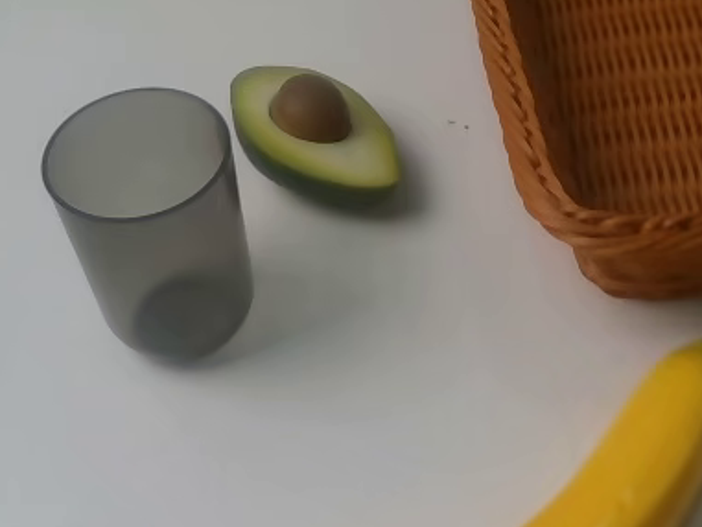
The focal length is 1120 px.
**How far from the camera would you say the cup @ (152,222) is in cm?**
39.0

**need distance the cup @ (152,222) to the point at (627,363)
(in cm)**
19.9

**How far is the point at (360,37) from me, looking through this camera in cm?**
59.7

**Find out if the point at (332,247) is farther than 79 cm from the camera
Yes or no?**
no

